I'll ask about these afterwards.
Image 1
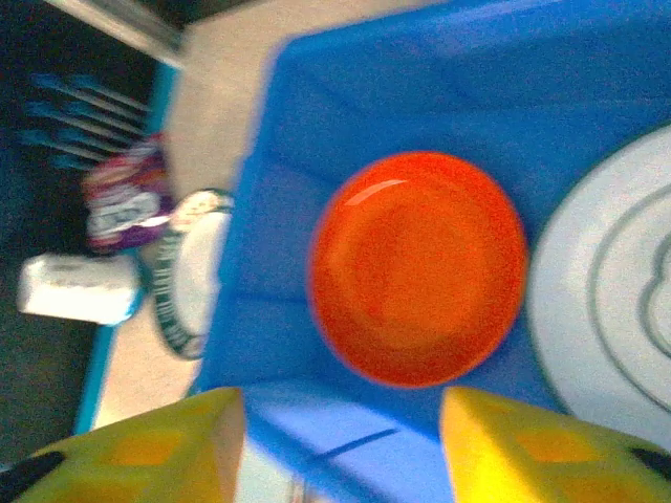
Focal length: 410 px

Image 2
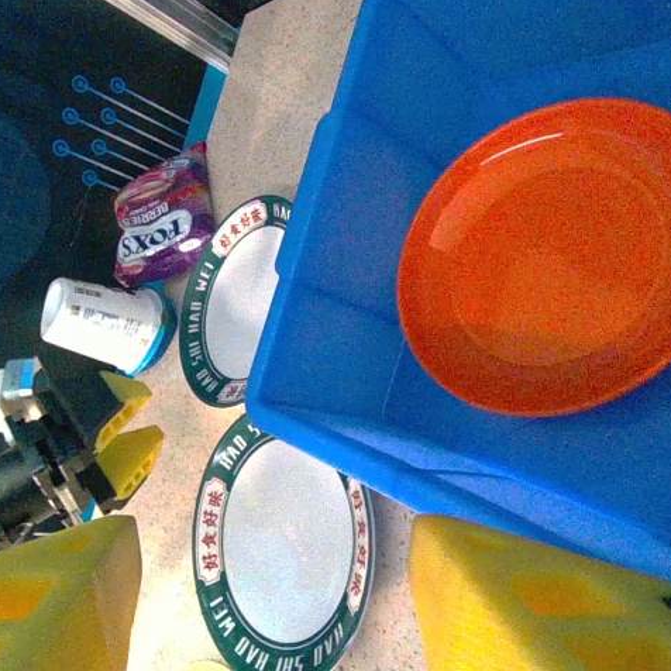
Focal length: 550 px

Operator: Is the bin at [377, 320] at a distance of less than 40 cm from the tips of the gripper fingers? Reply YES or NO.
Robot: YES
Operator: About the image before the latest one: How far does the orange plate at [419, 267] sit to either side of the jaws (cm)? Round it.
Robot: right by 5
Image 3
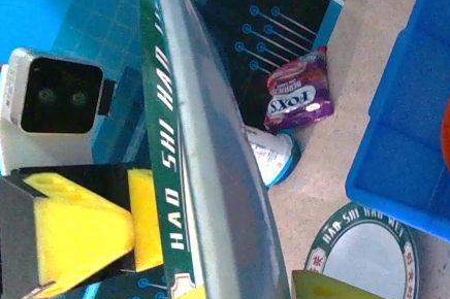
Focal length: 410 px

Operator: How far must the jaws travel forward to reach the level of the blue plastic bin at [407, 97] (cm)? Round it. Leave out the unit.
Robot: 28
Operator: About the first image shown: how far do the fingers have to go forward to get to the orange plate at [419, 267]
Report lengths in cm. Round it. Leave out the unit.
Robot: 17
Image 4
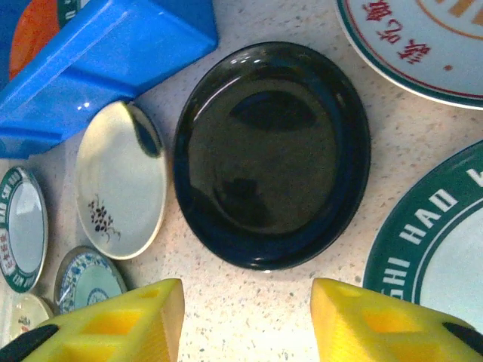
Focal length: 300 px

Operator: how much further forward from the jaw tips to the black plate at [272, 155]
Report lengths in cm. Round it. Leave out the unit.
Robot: 12
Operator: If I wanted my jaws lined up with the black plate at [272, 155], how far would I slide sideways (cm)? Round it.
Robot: right by 2
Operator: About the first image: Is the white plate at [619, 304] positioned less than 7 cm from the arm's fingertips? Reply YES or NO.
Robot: NO
